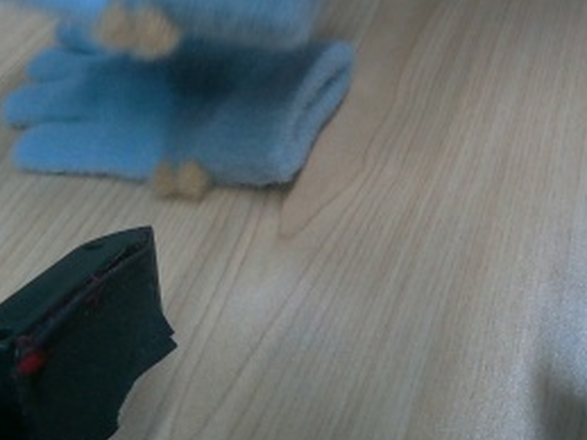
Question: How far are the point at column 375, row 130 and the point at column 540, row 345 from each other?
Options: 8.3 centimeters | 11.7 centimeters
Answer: 8.3 centimeters

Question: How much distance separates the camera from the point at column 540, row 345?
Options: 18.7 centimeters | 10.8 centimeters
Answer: 10.8 centimeters

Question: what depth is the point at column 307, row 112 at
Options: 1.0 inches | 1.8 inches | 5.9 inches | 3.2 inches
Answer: 5.9 inches

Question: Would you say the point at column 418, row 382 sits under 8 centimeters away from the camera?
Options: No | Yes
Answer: No

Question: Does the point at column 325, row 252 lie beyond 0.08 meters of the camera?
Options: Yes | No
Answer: Yes

